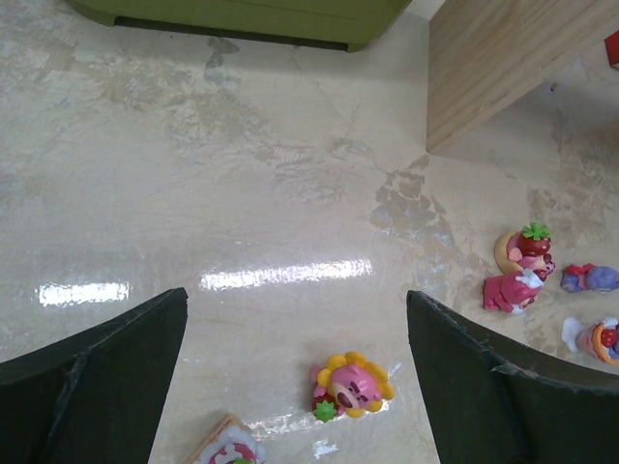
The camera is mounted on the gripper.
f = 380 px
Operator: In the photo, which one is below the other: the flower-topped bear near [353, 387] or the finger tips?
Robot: the flower-topped bear near [353, 387]
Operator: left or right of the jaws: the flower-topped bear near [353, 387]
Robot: right
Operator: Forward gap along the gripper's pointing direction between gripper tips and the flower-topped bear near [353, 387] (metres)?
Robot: 0.021m
